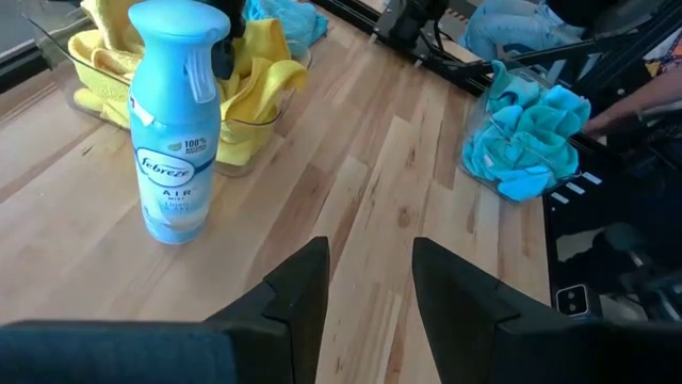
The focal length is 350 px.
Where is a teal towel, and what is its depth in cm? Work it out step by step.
Position in the image: (515, 91)
Edge pixels: (492, 86), (539, 92)
Span in pixels = √((539 - 492)² + (92 - 86)²) = 47 px
Actual span ≈ 8.1 cm
Distance = focal length × actual span / span in pixels = 350 × 8.1 / 47 = 60.3 cm
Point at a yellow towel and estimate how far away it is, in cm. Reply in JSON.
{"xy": [104, 48], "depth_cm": 33.6}
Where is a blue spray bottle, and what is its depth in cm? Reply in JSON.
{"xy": [174, 100], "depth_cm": 20.1}
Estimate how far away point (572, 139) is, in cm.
78.1
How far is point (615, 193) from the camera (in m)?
0.809
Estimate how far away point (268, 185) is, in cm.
42.9
